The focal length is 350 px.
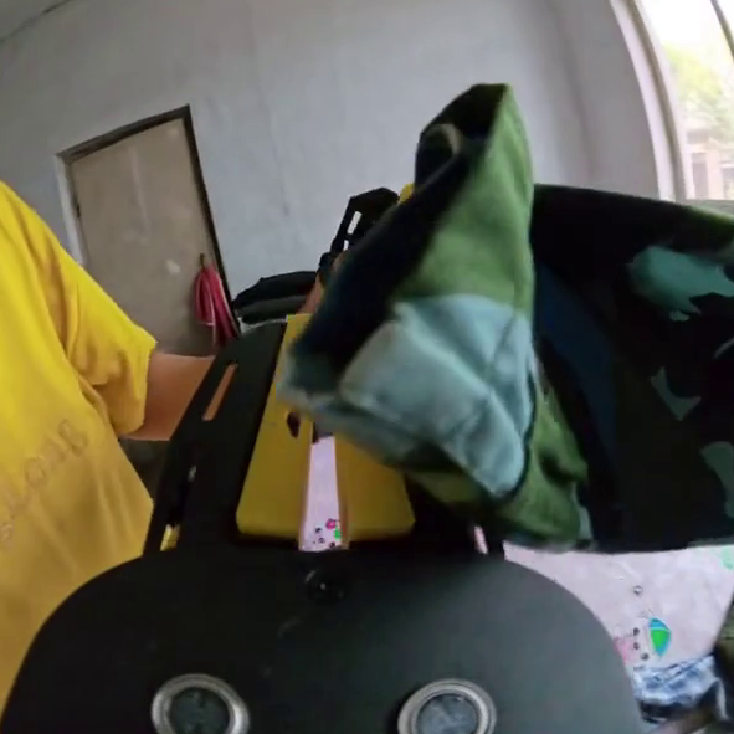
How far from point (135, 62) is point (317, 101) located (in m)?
1.212

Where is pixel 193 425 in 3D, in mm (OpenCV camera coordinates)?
(-40, 15, 75)

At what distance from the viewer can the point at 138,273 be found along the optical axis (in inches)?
69.80

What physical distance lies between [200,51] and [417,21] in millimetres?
1373

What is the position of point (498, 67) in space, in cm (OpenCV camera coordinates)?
(93.2, -184.6, 161.6)

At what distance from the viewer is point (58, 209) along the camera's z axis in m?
1.477

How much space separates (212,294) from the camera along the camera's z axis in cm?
186.0

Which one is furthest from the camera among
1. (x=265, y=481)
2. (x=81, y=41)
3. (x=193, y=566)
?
(x=81, y=41)

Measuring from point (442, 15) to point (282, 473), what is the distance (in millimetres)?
2661

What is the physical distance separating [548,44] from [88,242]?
3.435m

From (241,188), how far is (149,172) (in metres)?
0.608

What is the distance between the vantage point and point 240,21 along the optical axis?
1289 mm

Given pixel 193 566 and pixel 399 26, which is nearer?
pixel 193 566

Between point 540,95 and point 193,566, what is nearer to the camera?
point 193,566

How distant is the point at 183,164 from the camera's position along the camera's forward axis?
5.216 ft

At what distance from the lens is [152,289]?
71.86 inches

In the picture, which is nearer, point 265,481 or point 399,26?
point 265,481

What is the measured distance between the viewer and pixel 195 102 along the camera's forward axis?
4.734ft

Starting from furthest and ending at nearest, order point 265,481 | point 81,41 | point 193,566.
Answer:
point 81,41, point 265,481, point 193,566

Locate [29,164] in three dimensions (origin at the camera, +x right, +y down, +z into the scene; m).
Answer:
(-2.225, -1.267, 1.305)

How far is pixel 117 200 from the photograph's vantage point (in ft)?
5.191

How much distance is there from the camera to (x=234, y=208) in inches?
67.57

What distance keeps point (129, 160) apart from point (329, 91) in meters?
1.290
